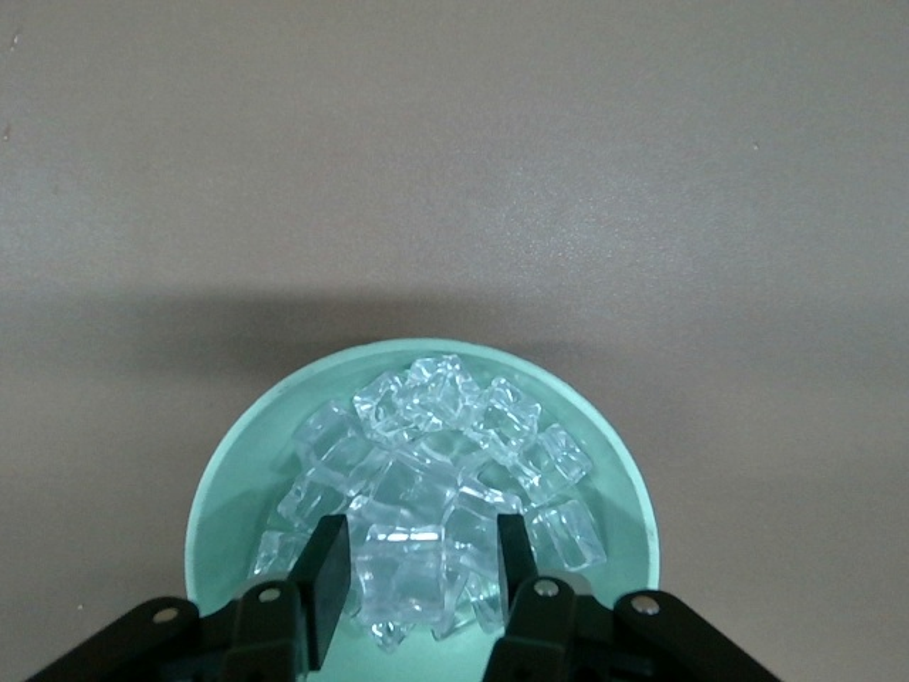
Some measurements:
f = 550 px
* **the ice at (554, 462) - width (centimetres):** 2.2
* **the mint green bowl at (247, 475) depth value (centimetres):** 16.6
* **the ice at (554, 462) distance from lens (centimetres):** 17.3
